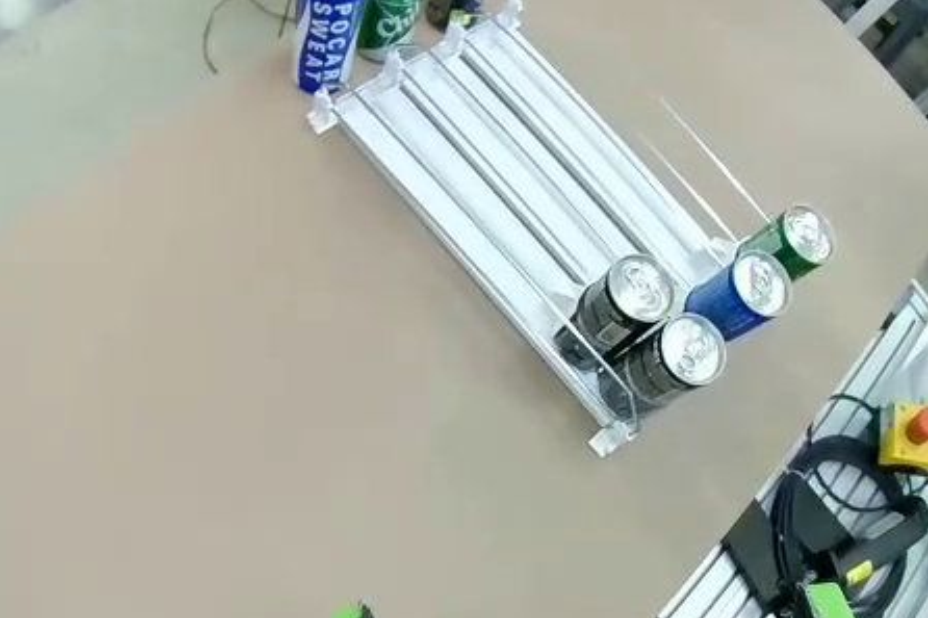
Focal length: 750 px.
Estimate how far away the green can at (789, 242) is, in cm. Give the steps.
Real size ~ 4.9 cm
Opposite edges: (772, 219), (810, 269)
Size in the image = sqrt((810 - 772)**2 + (269 - 219)**2) = 63 px
Distance = focal length * real size / size in the image = 750 * 4.9 / 63 = 58.3 cm
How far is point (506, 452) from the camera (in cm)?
58.5
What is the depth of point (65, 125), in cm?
58.5
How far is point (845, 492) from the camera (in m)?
0.865
